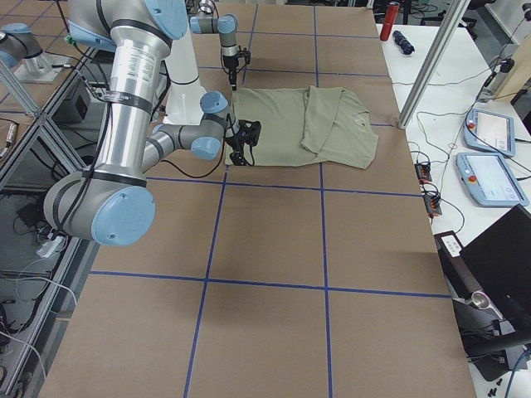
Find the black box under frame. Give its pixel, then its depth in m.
(70, 110), 2.386 m
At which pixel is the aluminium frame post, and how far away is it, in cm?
(455, 13), 102.1 cm
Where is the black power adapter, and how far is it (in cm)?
(449, 245), 113.8 cm
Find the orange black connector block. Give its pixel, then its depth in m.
(422, 169), 1.379 m
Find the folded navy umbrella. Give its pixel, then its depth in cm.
(402, 41), 203.3 cm
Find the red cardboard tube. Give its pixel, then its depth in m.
(392, 13), 1.956 m
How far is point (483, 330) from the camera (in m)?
0.990
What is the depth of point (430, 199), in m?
1.291
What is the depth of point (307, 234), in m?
1.123
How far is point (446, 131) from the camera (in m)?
1.585
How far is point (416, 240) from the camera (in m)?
1.110
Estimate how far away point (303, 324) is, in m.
0.941
